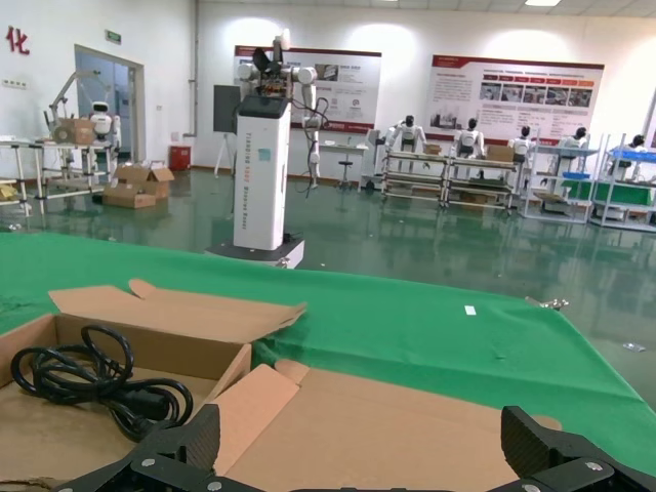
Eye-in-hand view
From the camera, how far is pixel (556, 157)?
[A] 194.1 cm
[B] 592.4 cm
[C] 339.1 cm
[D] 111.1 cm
B
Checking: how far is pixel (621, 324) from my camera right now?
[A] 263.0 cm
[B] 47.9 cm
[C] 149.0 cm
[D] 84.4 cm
A
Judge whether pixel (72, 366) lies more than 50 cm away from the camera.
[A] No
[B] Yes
A
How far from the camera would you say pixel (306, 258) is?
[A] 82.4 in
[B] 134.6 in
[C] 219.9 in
B
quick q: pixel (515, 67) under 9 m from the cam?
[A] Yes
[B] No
A
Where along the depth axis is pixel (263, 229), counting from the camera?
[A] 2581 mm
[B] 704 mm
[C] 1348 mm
A
